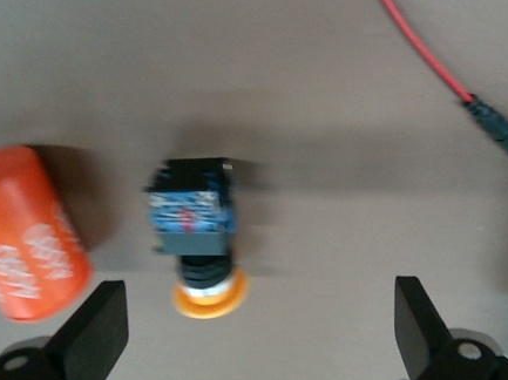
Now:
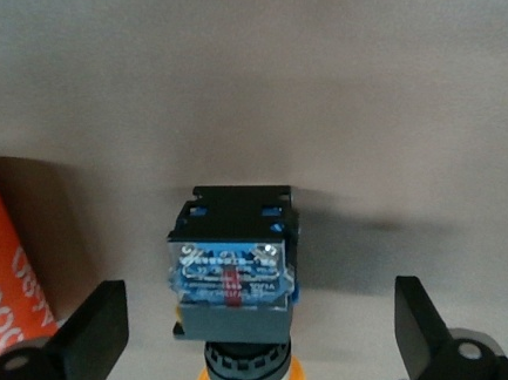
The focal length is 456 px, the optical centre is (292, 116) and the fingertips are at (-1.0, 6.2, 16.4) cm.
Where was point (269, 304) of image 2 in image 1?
[210, 230]
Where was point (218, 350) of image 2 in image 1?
[184, 260]
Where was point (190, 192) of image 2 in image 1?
[159, 163]
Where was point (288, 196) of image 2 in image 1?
[220, 164]
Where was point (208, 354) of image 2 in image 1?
[178, 264]
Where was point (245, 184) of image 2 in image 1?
[194, 157]
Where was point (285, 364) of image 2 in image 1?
[227, 269]
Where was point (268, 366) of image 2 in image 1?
[215, 270]
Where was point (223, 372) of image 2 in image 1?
[188, 275]
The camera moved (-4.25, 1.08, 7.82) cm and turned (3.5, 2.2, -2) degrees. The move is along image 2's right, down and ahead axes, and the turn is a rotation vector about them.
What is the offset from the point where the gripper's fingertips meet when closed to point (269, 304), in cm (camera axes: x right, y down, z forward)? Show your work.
Same point in image 1: (210, 230)
Lens distortion: small
Without the rotation = (210, 230) rotated by (-3.5, -2.2, 2) degrees = (186, 258)
Shift in x = 186 − 269 = -83 px
Pixels from centre = 186 − 292 = -106 px
Depth = (focal length × move right − pixels from centre × move ahead) ÷ shift = (456 × (-4.25) − (-106) × 7.82) ÷ (-83) = (-1938 − (-828.92)) ÷ (-83) = -1109.08 ÷ (-83) = 13.4 cm
Right of the camera = (x − centre x) × depth ÷ focal length = (269 − 292) × 13.4 ÷ 456 = -0.7 cm
Down from the camera = (y − centre y) × depth ÷ focal length = (304 − 116) × 13.4 ÷ 456 = 5.5 cm
Offset = (right, down, depth) − fingertips = (-0.7, 5.5, 13.4) − (-1.0, 6.2, 16.4) = (0.3, -0.7, -3.0) cm
Is that point where the fingertips would close? maybe
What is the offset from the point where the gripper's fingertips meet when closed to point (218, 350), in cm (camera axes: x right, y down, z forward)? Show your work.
Same point in image 1: (184, 260)
Lens distortion: small
Without the rotation = (184, 260) rotated by (-3.5, -2.2, 2) degrees = (157, 289)
Shift in x = 157 − 218 = -61 px
Pixels from centre = 157 − 292 = -135 px
Depth = (focal length × move right − pixels from centre × move ahead) ÷ shift = (456 × (-4.25) − (-135) × 7.82) ÷ (-61) = (-1938 − (-1055.7)) ÷ (-61) = -882.3 ÷ (-61) = 14.5 cm
Right of the camera = (x − centre x) × depth ÷ focal length = (218 − 292) × 14.5 ÷ 456 = -2.4 cm
Down from the camera = (y − centre y) × depth ÷ focal length = (350 − 116) × 14.5 ÷ 456 = 7.4 cm
Offset = (right, down, depth) − fingertips = (-2.4, 7.4, 14.5) − (-1.0, 6.2, 16.4) = (-1.4, 1.2, -1.9) cm
Is that point where the fingertips would close? maybe
